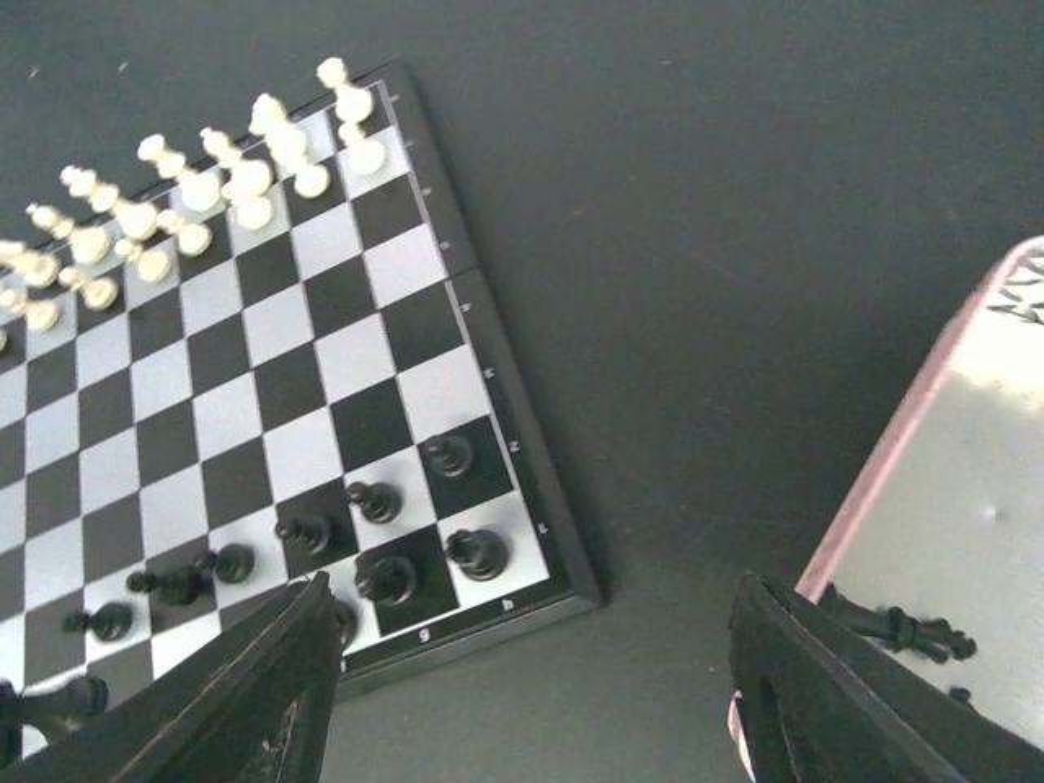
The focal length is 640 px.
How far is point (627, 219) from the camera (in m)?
0.270
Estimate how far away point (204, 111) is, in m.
0.375
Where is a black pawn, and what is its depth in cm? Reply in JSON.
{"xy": [477, 550], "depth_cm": 21.1}
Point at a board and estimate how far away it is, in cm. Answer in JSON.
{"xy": [198, 411], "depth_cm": 27.9}
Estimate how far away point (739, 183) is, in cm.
26.1
